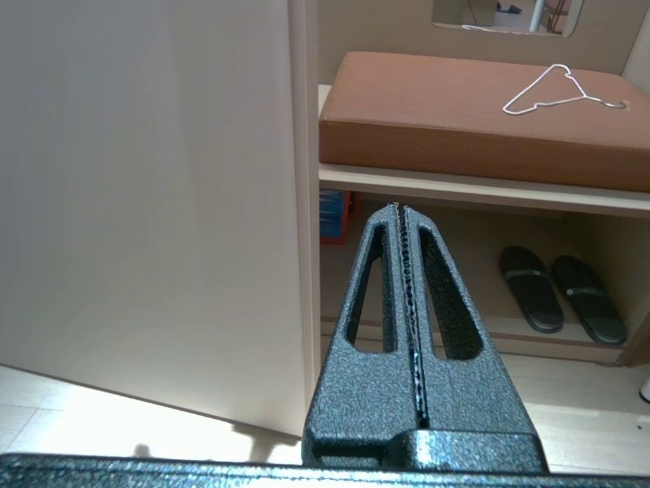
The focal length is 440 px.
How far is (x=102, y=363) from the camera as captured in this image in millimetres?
872

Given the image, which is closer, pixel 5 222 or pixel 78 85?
pixel 78 85

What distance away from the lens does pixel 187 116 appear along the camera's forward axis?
48.0 cm

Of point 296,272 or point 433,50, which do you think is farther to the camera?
point 433,50

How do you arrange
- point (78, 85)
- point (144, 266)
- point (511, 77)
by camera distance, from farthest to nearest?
point (511, 77), point (144, 266), point (78, 85)

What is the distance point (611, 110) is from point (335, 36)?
698mm

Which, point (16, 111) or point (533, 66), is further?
point (533, 66)

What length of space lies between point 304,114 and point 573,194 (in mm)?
552

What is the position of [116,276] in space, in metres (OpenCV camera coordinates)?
(-0.319, 0.051, 0.693)

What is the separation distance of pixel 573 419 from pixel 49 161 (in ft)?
3.383

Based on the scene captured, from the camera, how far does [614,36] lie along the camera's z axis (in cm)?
100.9

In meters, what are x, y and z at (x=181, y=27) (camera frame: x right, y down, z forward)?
(-0.135, -0.203, 0.419)

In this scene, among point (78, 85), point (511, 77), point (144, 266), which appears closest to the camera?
point (78, 85)

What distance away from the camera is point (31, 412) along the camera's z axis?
898 millimetres

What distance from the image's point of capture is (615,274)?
3.185ft

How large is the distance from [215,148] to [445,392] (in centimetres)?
47.0

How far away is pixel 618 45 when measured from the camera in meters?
1.017

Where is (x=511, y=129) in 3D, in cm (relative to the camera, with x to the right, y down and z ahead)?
(32.8, -20.1, 74.5)

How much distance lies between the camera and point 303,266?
0.580 metres

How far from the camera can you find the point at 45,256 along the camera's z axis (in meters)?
0.710

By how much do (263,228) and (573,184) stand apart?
1.897 feet

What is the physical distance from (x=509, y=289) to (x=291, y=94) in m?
0.838

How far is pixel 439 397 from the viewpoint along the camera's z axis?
65 mm
